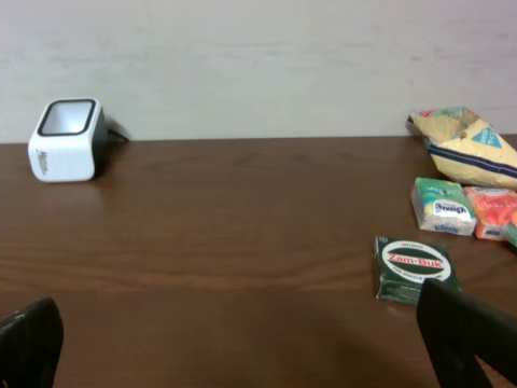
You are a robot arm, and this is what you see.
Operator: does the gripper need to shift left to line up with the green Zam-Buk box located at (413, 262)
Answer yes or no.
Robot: no
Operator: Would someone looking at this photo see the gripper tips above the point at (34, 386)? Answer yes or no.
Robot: yes
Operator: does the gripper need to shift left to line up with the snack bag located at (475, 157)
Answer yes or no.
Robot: no
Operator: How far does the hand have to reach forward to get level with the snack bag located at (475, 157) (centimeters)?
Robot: 31.4 cm
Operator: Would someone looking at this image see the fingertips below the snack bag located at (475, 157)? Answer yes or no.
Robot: yes
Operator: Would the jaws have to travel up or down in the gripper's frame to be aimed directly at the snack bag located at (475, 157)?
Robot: down
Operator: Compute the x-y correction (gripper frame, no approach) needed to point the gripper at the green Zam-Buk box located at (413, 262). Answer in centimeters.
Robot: 16.2 cm right and 11.3 cm down
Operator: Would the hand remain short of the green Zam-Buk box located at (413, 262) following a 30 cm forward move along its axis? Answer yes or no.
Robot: no
